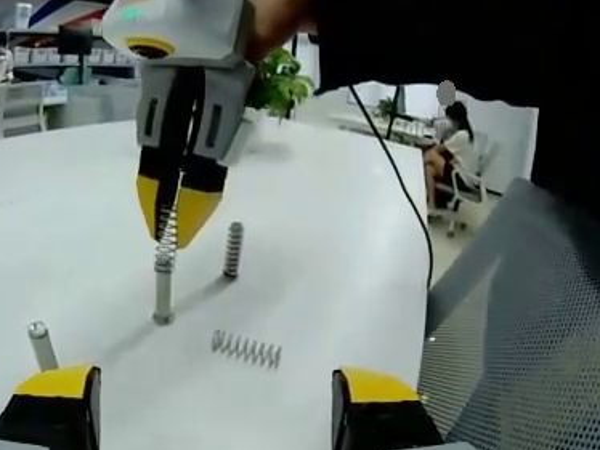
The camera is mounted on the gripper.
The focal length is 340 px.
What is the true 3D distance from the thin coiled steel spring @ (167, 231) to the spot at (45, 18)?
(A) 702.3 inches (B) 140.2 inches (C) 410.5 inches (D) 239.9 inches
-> D
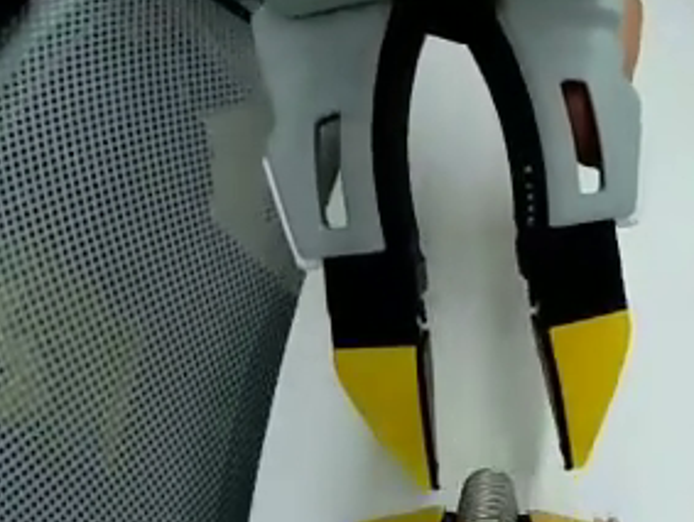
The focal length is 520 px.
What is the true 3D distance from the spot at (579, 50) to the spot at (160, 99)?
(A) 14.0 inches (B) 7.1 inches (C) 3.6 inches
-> B
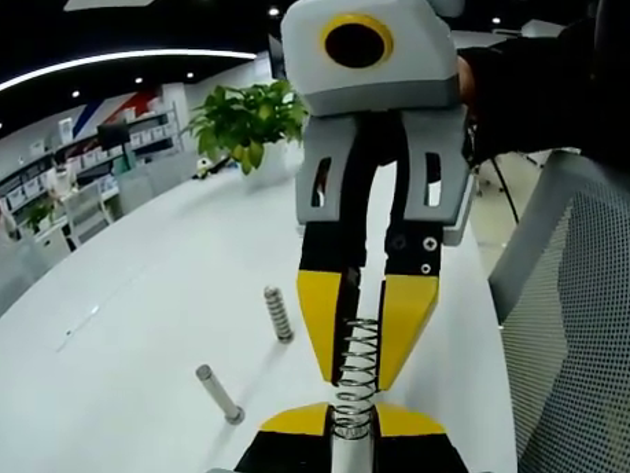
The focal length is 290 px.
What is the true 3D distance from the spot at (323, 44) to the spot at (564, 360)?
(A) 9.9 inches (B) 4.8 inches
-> A
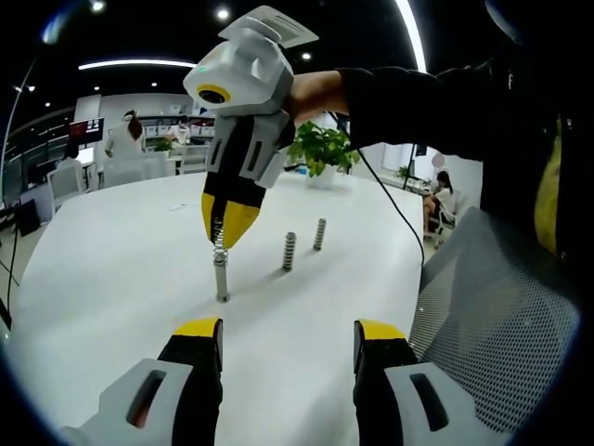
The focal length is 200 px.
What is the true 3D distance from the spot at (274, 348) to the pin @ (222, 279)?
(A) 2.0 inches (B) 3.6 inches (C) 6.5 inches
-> B
